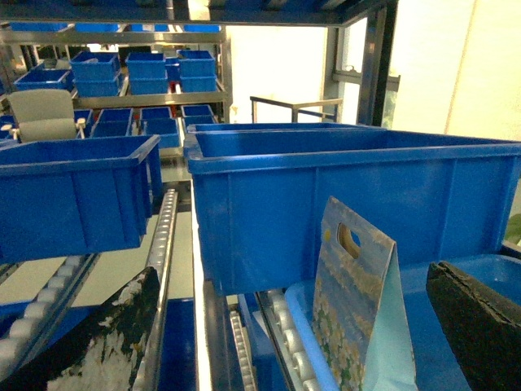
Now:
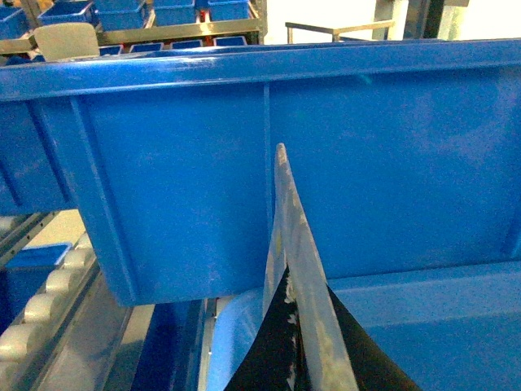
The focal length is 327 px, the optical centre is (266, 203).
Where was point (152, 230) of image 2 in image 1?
[244, 246]
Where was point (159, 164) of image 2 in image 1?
[256, 207]
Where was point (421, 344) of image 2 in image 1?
hidden
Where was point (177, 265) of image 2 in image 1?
[254, 269]
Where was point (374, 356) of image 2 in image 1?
on the gripper
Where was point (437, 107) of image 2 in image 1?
[392, 178]
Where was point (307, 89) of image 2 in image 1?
[333, 170]
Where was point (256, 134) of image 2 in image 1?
[308, 191]
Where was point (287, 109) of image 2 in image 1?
[323, 179]
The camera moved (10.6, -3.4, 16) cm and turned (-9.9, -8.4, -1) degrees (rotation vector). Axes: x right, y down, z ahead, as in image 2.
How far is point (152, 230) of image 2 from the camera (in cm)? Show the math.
In image 1: (244, 246)
Lens distortion: small
Without the rotation = (244, 246) rotated by (9.9, 8.4, 1) degrees = (292, 189)
Disparity in x = 292 - 152 = 140 px
Pixels from centre = 292 - 266 = 26 px
Depth = (focal length × move right - pixels from centre × move ahead) / disparity = (327 × 10.6 - 26 × 16) / 140 = (3466.2 - 416) / 140 = 3050.2 / 140 = 21.8 cm
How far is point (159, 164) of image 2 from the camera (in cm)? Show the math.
In image 1: (256, 207)
Lens distortion: small
Without the rotation = (256, 207) rotated by (9.9, 8.4, 1) degrees = (305, 150)
Disparity in x = 305 - 159 = 146 px
Pixels from centre = 305 - 266 = 39 px
Depth = (focal length × move right - pixels from centre × move ahead) / disparity = (327 × 10.6 - 39 × 16) / 146 = (3466.2 - 624) / 146 = 2842.2 / 146 = 19.5 cm
